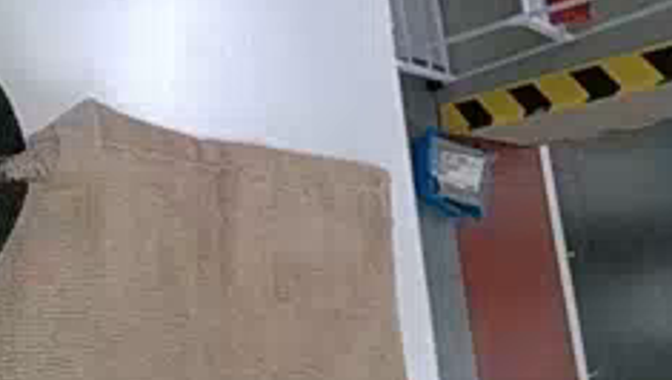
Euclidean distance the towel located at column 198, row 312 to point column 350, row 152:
6.4in
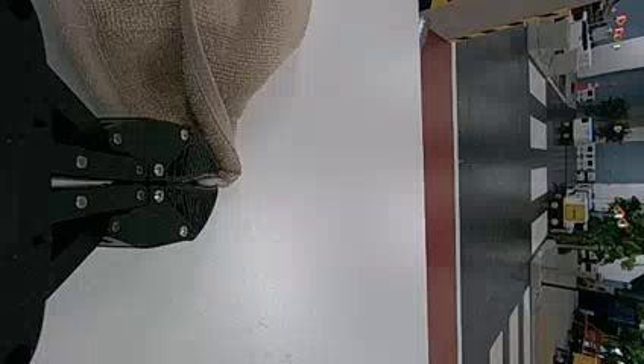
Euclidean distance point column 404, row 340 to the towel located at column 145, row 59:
15.8in
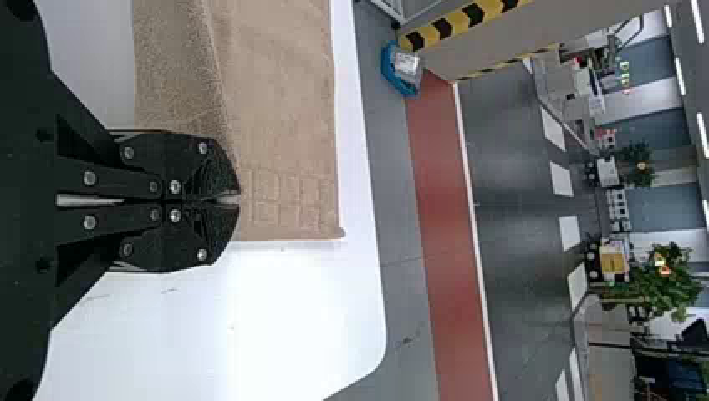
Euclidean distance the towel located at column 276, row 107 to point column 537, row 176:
214.8in
